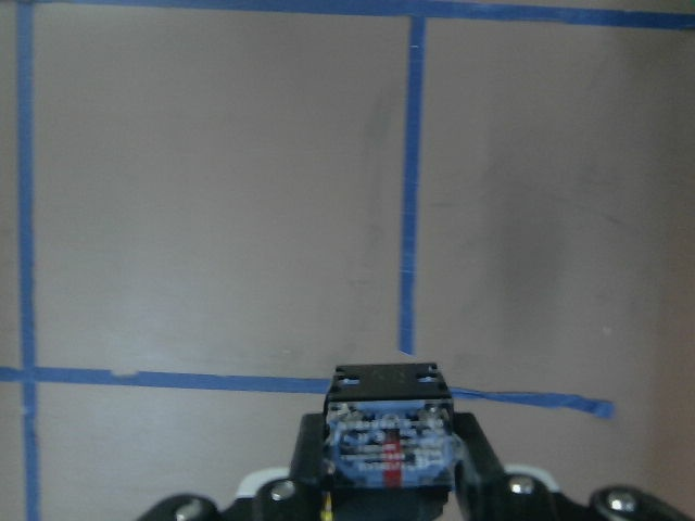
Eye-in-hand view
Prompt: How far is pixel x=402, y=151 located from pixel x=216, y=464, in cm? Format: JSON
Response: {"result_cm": 23.3}

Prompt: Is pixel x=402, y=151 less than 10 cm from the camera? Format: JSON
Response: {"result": false}

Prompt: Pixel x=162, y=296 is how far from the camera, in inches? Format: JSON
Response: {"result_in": 12.6}

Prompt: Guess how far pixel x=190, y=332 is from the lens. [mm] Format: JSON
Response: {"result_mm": 321}

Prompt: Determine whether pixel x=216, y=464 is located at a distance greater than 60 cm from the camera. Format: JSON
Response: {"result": false}

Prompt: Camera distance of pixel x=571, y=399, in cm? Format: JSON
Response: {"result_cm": 32.4}

